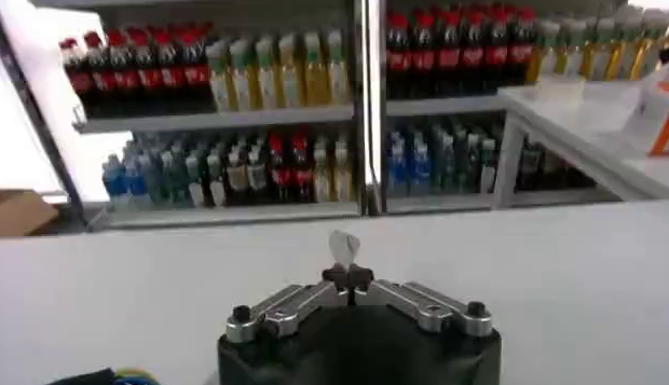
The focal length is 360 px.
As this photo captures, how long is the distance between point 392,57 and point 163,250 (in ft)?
2.875

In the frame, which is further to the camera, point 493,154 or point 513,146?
point 493,154

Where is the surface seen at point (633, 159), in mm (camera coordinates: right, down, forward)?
(444, -50, 519)

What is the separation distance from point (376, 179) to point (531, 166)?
0.534m

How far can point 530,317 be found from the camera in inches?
10.74

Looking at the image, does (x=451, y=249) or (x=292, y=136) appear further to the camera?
(x=292, y=136)

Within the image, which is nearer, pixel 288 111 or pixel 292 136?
pixel 288 111

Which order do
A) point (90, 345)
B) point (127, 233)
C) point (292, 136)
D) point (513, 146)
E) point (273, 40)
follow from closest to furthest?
point (90, 345) → point (127, 233) → point (513, 146) → point (273, 40) → point (292, 136)

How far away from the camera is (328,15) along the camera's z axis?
132.1 centimetres

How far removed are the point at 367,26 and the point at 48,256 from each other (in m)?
0.791

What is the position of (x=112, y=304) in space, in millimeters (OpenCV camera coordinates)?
(-195, 99, 312)

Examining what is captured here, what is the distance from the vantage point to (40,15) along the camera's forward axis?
5.282ft

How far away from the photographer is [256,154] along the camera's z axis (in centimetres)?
120.1

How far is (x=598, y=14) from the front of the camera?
3.676ft

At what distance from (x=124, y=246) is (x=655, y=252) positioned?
21.17 inches

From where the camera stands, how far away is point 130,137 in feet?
6.042

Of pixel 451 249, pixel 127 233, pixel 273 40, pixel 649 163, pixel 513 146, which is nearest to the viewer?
pixel 451 249

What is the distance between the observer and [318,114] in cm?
110.4

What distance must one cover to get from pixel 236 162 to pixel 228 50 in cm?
34.9

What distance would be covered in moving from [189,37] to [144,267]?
92.8 centimetres

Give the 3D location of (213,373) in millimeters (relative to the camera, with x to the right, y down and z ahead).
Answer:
(-85, 126, 246)

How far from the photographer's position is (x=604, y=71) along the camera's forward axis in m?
1.043

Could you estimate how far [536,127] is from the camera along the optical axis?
784 mm
